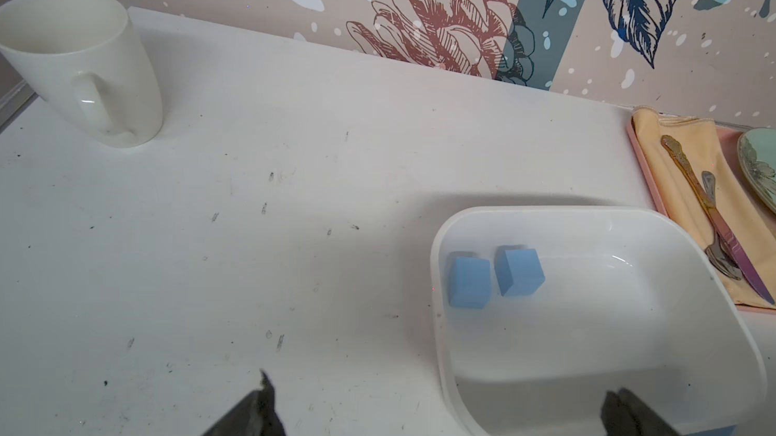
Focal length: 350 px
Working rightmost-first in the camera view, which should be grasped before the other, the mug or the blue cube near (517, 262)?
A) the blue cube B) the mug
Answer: A
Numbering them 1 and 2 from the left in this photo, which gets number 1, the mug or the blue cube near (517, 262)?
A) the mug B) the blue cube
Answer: A
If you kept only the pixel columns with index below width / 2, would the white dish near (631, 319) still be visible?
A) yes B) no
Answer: B
